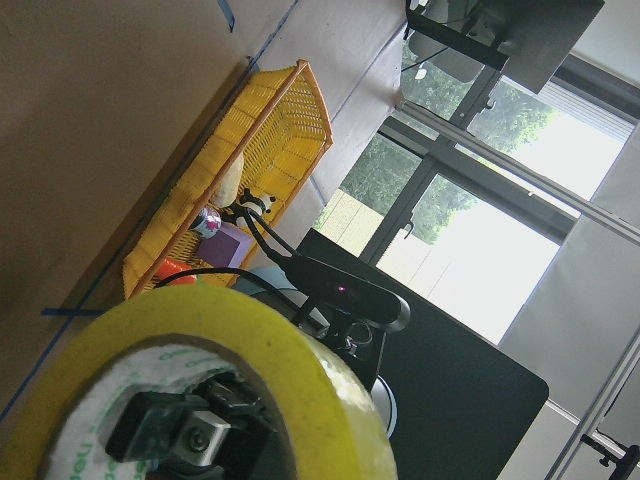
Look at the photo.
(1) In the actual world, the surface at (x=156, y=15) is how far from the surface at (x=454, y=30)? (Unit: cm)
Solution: Around 90.1 centimeters.
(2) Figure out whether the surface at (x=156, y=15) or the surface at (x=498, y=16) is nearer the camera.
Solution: The surface at (x=156, y=15).
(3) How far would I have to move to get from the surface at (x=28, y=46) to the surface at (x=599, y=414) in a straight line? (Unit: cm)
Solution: Around 139.7 centimeters.
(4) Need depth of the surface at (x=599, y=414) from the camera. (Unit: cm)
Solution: Around 119.3 centimeters.
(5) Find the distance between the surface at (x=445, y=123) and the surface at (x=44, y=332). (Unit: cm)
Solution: Around 112.3 centimeters.
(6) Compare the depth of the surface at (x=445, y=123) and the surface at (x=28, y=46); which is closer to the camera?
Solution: The surface at (x=28, y=46).
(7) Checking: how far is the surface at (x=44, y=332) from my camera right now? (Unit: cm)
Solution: Around 55.9 centimeters.
